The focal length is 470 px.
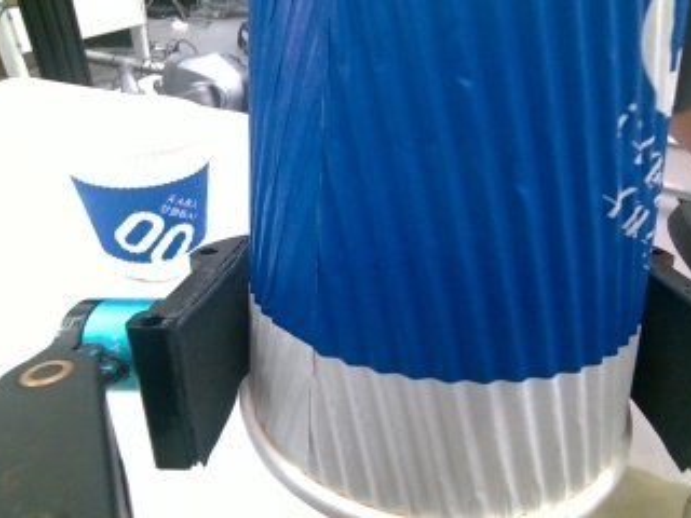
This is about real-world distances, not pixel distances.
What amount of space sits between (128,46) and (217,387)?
2857 millimetres

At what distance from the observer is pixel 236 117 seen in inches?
20.37

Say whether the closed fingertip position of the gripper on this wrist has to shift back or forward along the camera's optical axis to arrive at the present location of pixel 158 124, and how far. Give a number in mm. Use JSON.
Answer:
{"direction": "forward", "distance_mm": 177}

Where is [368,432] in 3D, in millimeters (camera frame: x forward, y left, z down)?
(68, -3, 25)

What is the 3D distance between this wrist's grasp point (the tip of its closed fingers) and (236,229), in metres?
0.252

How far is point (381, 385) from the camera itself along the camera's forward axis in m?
0.066

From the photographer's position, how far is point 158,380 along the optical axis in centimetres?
6.9

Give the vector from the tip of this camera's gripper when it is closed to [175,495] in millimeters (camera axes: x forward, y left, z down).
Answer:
(81, 86, 88)

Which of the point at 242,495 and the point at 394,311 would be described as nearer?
the point at 394,311

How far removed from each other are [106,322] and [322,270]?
0.037 metres

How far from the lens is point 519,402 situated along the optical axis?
0.212 ft

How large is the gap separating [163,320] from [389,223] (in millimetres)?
36

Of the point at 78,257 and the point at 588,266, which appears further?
the point at 78,257

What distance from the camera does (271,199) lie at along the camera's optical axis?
70mm

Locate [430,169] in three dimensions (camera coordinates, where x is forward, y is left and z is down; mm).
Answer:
(57, -11, -11)

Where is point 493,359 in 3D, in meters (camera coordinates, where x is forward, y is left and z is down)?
(0.063, -0.020, 0.014)

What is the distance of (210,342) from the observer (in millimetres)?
76

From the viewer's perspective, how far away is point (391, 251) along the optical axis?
0.061 m

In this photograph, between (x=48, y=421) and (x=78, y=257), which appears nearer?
(x=48, y=421)

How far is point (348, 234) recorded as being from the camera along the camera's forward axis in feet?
0.202

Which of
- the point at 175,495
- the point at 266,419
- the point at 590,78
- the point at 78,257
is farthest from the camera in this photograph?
the point at 78,257

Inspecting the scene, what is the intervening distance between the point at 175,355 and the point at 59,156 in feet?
1.369

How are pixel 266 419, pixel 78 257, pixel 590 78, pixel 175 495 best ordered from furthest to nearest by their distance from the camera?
pixel 78 257, pixel 175 495, pixel 266 419, pixel 590 78

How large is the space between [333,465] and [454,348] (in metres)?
0.027

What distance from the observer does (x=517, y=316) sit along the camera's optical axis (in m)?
0.061

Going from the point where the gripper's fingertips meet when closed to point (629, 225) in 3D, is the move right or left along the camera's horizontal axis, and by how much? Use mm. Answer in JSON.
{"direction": "right", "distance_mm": 20}
